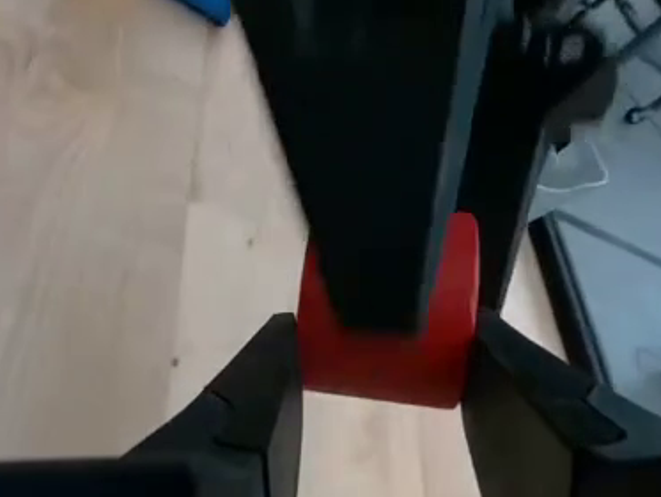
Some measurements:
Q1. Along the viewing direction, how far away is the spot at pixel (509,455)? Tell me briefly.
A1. That's 7.8 cm.

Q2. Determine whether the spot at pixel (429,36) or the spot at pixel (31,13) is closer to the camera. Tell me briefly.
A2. That would be the spot at pixel (429,36).

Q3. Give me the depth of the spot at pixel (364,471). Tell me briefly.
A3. 28.4 cm or so.

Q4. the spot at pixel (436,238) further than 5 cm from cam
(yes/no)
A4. yes

